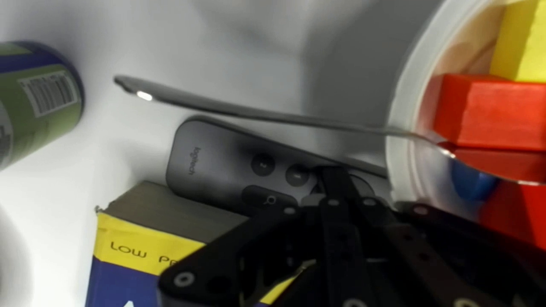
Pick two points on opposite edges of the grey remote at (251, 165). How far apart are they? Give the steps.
Real size ≈ 4.7 cm
Edge pixels: (236, 212), (261, 137)
Apparent size = √((261 − 236)² + (212 − 137)²) = 79 px
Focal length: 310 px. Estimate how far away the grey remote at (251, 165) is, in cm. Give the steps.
Depth = focal length × real size / apparent size = 310 × 4.7 / 79 = 18.4 cm
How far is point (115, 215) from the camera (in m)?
0.144
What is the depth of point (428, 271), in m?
0.082
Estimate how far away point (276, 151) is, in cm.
17.2
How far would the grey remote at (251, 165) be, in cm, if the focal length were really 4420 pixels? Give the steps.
Depth = focal length × real size / apparent size = 4420 × 4.7 / 79 = 263.0 cm
